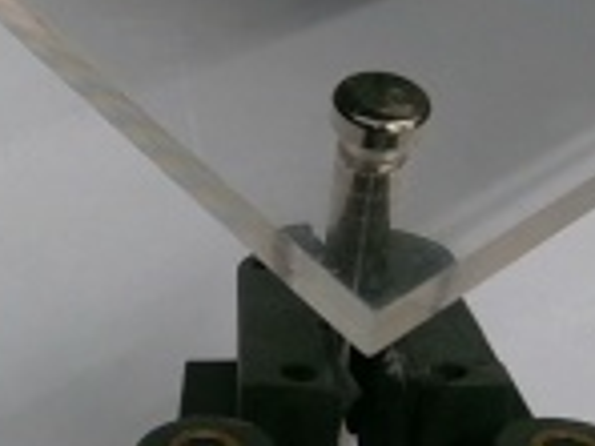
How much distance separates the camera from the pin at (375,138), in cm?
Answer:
7.8 centimeters
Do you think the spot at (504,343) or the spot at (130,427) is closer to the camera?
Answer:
The spot at (130,427)
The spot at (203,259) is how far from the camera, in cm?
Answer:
15.1 centimeters
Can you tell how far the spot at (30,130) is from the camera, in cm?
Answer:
16.0 centimeters
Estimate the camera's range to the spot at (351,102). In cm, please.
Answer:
8.0 centimeters
